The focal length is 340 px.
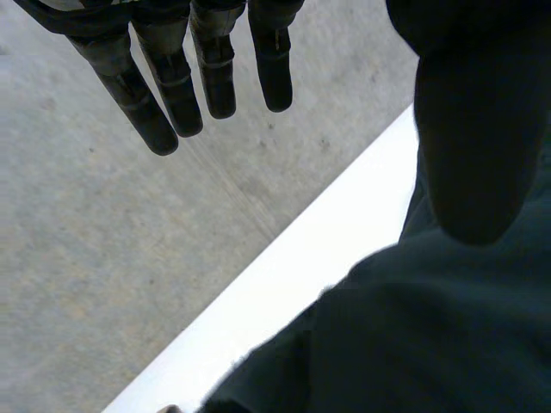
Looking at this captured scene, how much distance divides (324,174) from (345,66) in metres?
0.24

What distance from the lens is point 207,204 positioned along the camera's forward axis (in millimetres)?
598

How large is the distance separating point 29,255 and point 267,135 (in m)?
0.43

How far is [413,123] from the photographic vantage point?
0.69m

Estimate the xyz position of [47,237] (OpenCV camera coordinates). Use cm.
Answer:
(-33.9, 4.1, 49.7)

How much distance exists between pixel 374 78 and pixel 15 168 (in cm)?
69.4

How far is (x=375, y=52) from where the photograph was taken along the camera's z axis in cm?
75.3

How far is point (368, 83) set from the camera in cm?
74.5

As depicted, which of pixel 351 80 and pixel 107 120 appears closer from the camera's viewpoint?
pixel 107 120

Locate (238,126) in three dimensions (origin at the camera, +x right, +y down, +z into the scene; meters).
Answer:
(-0.070, -0.153, 0.620)

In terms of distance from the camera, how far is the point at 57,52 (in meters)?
0.49

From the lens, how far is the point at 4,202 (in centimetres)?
47.4

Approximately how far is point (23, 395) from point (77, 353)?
0.08m

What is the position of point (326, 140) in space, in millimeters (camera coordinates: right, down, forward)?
(104, -143, 701)

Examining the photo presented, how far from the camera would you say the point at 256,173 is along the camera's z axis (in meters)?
0.64

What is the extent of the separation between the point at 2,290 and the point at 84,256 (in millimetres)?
111

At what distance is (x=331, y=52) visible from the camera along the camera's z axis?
703mm

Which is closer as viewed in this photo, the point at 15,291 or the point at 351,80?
the point at 15,291

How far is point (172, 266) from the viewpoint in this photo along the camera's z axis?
574 mm

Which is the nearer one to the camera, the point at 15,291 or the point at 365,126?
the point at 15,291

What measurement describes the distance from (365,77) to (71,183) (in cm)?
61.1
